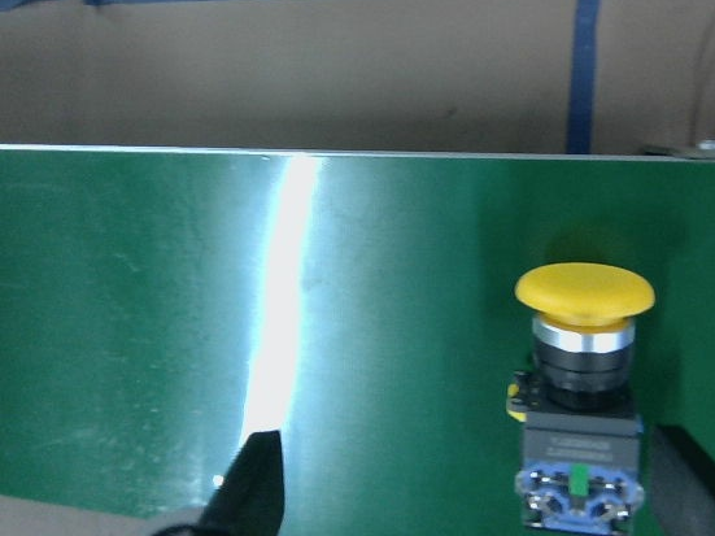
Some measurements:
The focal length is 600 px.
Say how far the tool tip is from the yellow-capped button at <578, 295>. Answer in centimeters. The gap is 5.4 centimeters.
